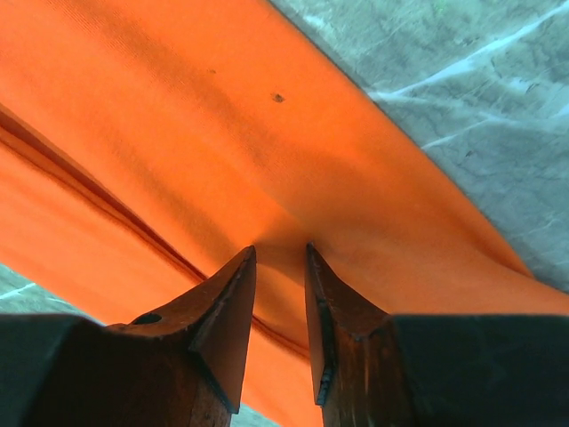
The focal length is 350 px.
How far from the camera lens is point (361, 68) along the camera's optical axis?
105mm

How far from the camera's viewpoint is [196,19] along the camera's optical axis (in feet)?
0.34

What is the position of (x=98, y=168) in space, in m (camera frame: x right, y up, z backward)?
(-0.078, 0.017, -0.140)

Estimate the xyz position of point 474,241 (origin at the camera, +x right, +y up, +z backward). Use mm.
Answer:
(67, -11, -128)

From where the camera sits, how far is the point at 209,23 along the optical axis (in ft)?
0.34

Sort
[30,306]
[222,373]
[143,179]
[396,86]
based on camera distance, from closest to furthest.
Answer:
[222,373] < [396,86] < [143,179] < [30,306]

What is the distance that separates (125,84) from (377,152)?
0.296ft

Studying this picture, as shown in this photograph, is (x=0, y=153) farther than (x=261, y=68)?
Yes

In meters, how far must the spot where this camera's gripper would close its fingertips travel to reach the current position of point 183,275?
0.05

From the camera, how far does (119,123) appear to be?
0.13m

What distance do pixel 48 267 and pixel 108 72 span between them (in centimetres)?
13.1

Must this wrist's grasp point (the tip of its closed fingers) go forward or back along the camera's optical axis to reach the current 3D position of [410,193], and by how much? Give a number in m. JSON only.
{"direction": "back", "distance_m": 0.027}

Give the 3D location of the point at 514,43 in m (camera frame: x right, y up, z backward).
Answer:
(0.060, 0.045, -0.093)

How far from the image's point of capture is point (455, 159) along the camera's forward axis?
115mm

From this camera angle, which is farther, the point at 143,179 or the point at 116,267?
the point at 116,267

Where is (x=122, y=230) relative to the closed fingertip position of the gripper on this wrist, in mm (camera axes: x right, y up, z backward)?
(-69, 10, -3)

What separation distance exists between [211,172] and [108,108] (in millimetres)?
44

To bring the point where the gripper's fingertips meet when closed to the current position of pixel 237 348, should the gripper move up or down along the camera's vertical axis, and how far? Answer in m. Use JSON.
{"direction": "down", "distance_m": 0.022}

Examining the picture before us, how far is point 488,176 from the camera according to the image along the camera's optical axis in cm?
11.6

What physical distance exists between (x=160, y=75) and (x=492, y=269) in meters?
0.14

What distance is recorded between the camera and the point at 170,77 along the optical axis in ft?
0.37

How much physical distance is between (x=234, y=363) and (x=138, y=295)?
0.11 m

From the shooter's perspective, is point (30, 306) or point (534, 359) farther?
point (30, 306)

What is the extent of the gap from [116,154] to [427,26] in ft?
0.38

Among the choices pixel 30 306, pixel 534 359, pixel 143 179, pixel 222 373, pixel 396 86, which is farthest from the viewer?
pixel 30 306

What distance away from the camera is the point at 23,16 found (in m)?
0.11

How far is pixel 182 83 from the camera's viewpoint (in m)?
0.11
